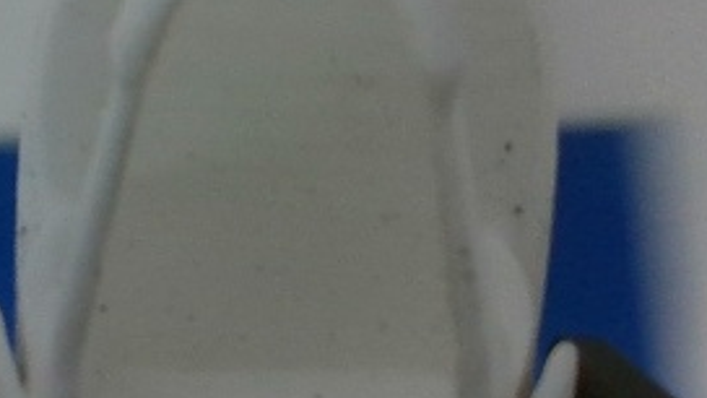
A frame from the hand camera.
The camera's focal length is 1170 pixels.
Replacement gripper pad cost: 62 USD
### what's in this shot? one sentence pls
A blurry close-up of a large pale grey-white object with small dark specks, with blue areas visible on both sides of it.

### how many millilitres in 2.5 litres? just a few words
2500 millilitres

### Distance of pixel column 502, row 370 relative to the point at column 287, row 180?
The straight-line distance between the point at column 287, row 180 and pixel column 502, row 370 is 0.044 m.

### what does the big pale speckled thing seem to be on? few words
a blue and white surface

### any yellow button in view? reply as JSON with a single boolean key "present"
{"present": false}

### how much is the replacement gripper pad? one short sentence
The replacement gripper pad costs 62 USD.

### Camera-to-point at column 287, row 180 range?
In camera coordinates, the point at column 287, row 180 has a depth of 0.174 m.

